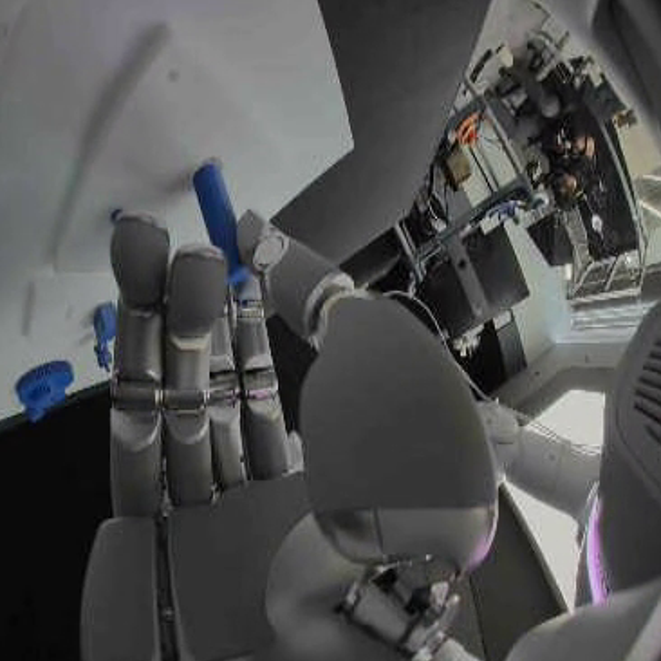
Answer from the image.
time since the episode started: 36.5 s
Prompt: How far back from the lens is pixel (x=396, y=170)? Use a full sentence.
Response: Relative to the camera, pixel (x=396, y=170) sits at a depth of 288 mm.

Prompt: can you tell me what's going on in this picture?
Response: a grey robot hand is at a pale table with a blue rod by its thumb and fingertips, a few other blue pieces nearby, and a cluttered room in the background.

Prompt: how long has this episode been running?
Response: it's been running for 36.5 seconds.

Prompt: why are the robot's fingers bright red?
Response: they're grey, not red

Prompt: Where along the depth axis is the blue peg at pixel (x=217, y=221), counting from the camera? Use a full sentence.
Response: The blue peg at pixel (x=217, y=221) is at a depth of 99 mm.

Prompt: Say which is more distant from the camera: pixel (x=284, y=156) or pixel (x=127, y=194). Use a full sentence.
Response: Between pixel (x=284, y=156) and pixel (x=127, y=194), the greater distance from the camera belongs to pixel (x=284, y=156).

